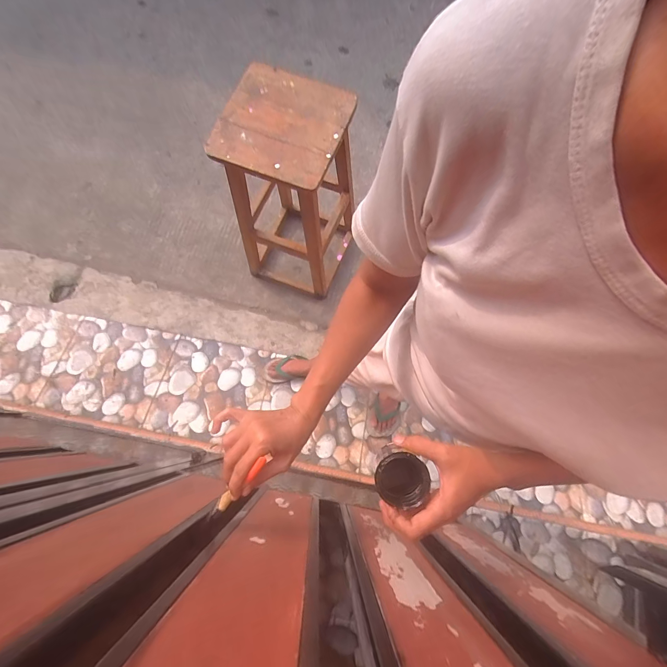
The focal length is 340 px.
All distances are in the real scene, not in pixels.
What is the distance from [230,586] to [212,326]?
1.224 meters

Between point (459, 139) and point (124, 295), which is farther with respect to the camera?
point (124, 295)

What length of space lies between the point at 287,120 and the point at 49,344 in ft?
4.073

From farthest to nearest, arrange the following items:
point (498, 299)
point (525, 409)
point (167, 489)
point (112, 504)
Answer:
point (167, 489) > point (112, 504) > point (525, 409) > point (498, 299)

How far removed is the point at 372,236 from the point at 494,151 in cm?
15.2

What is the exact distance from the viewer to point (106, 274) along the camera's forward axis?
59.80 inches

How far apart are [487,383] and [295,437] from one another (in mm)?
263

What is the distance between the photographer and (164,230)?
5.364ft

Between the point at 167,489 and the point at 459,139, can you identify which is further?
the point at 167,489

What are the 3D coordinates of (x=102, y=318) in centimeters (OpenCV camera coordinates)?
(-98.8, -6.6, 146.3)

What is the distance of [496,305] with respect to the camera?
0.719 feet

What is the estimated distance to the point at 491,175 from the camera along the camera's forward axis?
181mm

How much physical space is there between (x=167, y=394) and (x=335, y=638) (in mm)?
972

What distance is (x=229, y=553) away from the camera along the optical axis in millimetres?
375

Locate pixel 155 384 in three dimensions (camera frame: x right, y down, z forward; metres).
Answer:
(-0.680, 0.195, 1.313)

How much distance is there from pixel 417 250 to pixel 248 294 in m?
1.304

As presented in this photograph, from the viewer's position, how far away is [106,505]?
0.455 meters

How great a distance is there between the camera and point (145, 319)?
1.444 meters

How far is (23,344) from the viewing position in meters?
1.320

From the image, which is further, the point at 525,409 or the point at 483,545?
the point at 483,545

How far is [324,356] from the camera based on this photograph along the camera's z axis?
45.0 centimetres

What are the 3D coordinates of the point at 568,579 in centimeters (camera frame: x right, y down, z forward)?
(76.6, 80.1, 111.7)

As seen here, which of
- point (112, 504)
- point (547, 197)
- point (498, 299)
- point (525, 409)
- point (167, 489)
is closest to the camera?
point (547, 197)
